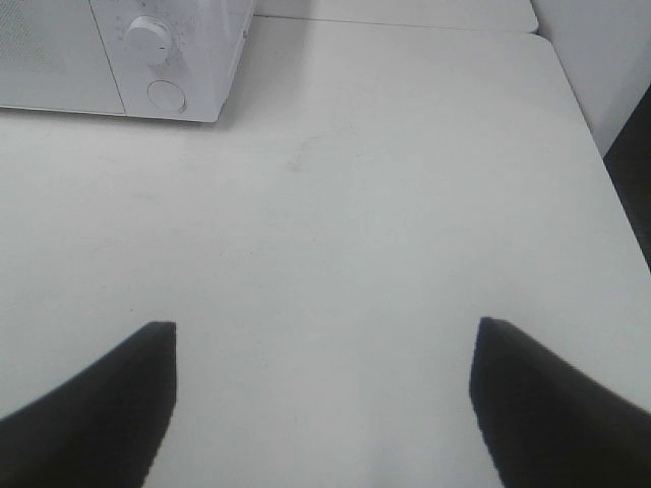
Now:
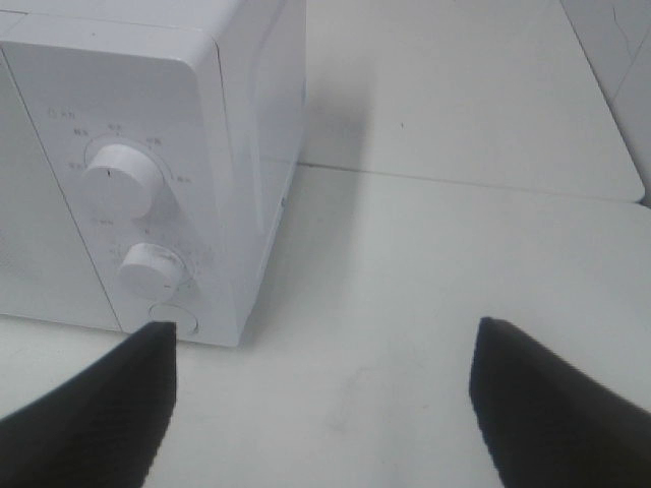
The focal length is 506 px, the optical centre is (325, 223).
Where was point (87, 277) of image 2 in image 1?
[99, 58]
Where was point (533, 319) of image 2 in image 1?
[441, 107]
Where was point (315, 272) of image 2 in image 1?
[274, 86]
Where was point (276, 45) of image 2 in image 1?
out of view
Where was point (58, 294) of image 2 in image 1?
[76, 81]
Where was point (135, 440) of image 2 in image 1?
on the gripper
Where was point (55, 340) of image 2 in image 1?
[74, 131]
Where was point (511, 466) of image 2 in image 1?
on the gripper
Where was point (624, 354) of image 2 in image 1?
[506, 124]
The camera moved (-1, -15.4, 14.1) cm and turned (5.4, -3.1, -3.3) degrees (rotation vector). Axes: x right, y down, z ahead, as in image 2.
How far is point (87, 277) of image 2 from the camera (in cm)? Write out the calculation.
In image 1: (99, 58)
Lens distortion: small
Without the rotation = (99, 58) rotated by (-5.4, 3.1, 3.3) degrees = (144, 101)
Parallax in y = 101 - 277 = -176 px
Pixels from centre = 101 - 223 = -122 px
Depth = (focal length × move down - pixels from centre × move ahead) / parallax = (506 × (-15.4) - (-122) × 14.1) / (-176) = (-7792.4 - (-1720.2)) / (-176) = -6072.2 / (-176) = 34.5 cm
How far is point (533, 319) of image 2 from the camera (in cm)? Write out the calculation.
In image 1: (441, 107)
Lens distortion: small
Without the rotation = (441, 107) rotated by (-5.4, 3.1, 3.3) degrees = (473, 163)
Parallax in y = 163 - 319 = -156 px
Pixels from centre = 163 - 223 = -60 px
Depth = (focal length × move down - pixels from centre × move ahead) / parallax = (506 × (-15.4) - (-60) × 14.1) / (-156) = (-7792.4 - (-846)) / (-156) = -6946.4 / (-156) = 44.5 cm
